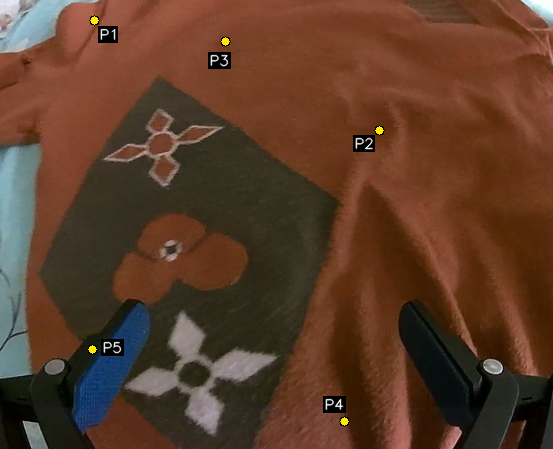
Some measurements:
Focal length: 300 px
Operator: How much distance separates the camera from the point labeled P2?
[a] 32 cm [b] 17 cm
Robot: b
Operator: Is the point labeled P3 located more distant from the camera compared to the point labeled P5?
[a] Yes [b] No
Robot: a
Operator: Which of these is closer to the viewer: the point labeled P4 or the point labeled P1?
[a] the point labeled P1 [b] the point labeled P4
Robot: b
